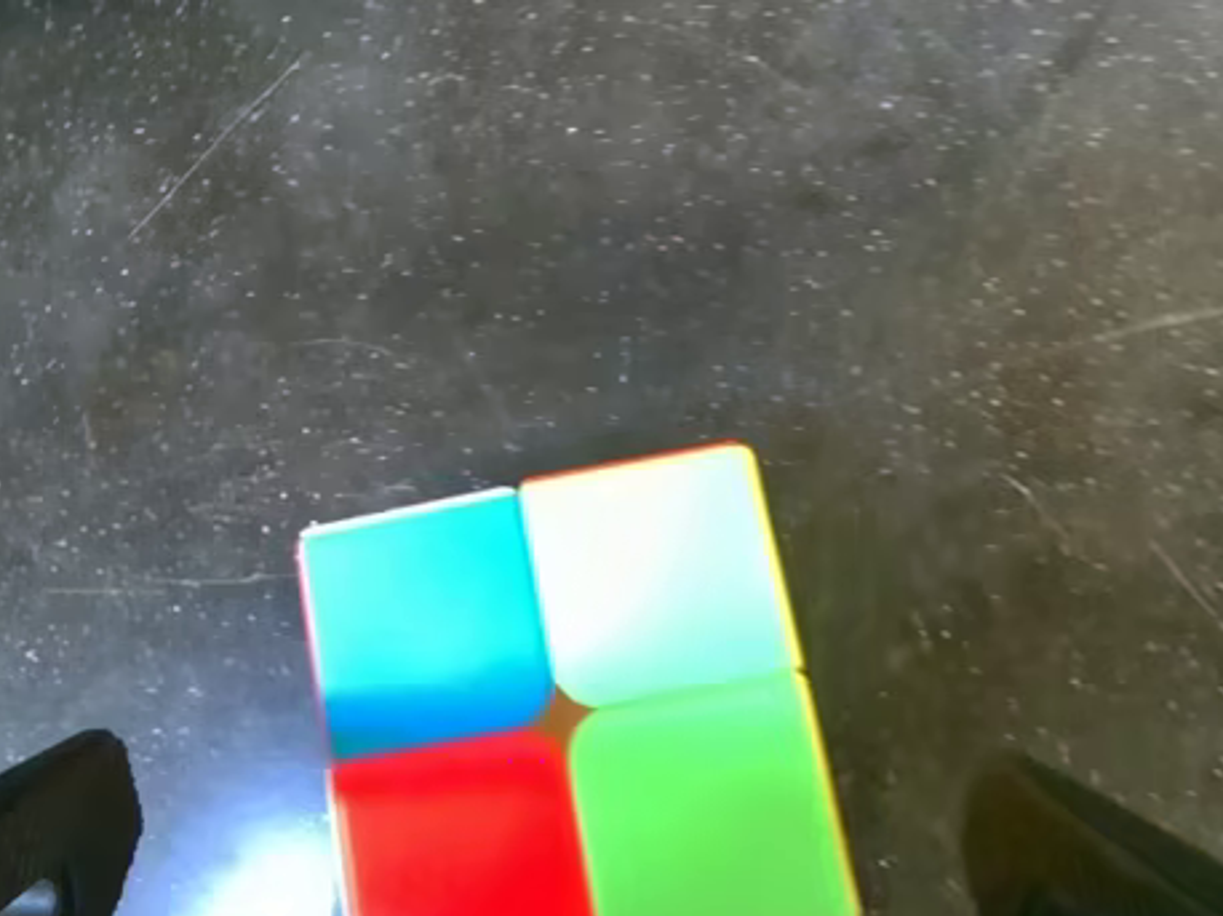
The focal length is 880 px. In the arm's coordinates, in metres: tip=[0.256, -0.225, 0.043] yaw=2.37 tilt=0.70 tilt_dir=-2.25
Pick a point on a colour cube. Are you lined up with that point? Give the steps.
Colour cube: pixel (588, 815)
Spot straight below the gripper: (553, 757)
Gap right in the image ≈ 0.004 m
Gap up in the image ≈ -0.004 m
Image right, in the arm's axes = (cos(yaw), sin(yaw)) = (cos(2.37), sin(2.37)) = (-0.717, 0.697)
Image up, in the arm's axes = (-sin(yaw), cos(yaw)) = (-0.697, -0.717)
Move = gap right × image right + gap up × image up = 0.004 × (-0.717, 0.697) + (-0.004) × (-0.697, -0.717) = (0.000, 0.006) m
New position = tip + move = (0.256, -0.225) + (0.000, 0.006) = (0.256, -0.219) m
Distance to move = √(0.000² + 0.006²) = 0.006 m
Lined up (within 0.02 m)? 0.006 < 0.02, so yes
